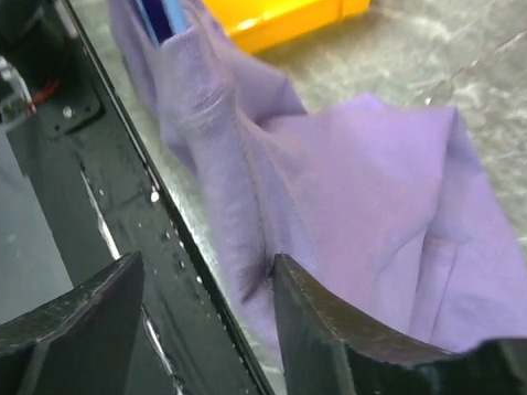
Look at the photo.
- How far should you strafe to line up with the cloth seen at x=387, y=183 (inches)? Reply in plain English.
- With respect to the gripper tips, the lateral displacement of the cloth seen at x=387, y=183 is 5.2 in right.
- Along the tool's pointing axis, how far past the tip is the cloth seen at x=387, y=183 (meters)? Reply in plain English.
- The cloth seen at x=387, y=183 lies ahead of the gripper tips, along the gripper axis, by 0.148 m.
